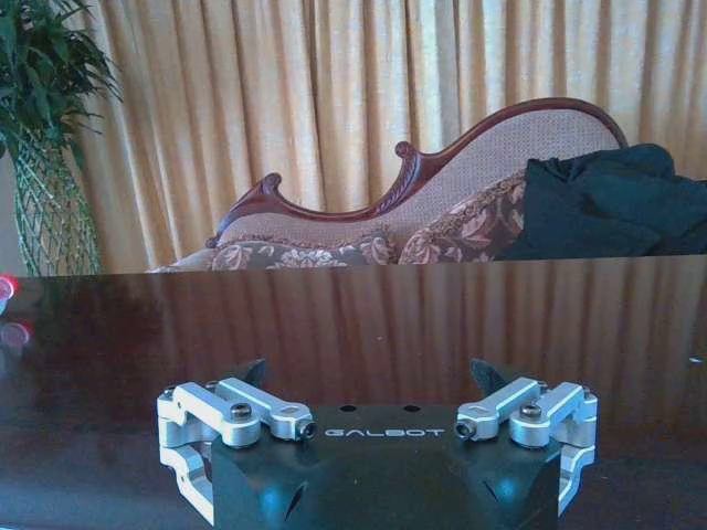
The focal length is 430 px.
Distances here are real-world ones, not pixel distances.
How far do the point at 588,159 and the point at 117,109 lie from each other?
94.04 inches

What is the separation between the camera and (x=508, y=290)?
0.472m

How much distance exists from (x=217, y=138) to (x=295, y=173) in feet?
1.573

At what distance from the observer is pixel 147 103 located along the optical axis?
2.378 metres

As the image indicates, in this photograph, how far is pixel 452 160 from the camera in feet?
5.461

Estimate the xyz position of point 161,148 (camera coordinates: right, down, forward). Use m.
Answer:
(-1.050, -0.672, 2.425)

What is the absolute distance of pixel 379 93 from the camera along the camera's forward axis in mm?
2159

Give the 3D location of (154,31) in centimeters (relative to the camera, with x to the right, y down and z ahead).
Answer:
(-102.8, -125.2, 226.9)

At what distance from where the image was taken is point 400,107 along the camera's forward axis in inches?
83.70

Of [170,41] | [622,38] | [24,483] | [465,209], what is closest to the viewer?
[24,483]

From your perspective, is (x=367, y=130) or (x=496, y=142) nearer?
(x=496, y=142)

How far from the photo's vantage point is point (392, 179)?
224.6cm

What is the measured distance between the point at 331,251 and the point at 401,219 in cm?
31.3

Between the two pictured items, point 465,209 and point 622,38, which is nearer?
point 465,209

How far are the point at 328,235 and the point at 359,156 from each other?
27.26 inches

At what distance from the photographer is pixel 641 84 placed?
1925 millimetres

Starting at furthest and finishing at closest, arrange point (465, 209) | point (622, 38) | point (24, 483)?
1. point (622, 38)
2. point (465, 209)
3. point (24, 483)

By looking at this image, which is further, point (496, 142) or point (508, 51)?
point (508, 51)

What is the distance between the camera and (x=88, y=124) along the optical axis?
2.453 meters

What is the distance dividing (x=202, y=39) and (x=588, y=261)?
2322 millimetres

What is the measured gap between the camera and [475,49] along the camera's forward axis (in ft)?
6.677

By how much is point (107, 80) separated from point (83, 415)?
226.3 centimetres

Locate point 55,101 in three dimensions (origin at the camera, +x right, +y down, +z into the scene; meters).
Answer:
(-1.193, -0.680, 1.747)
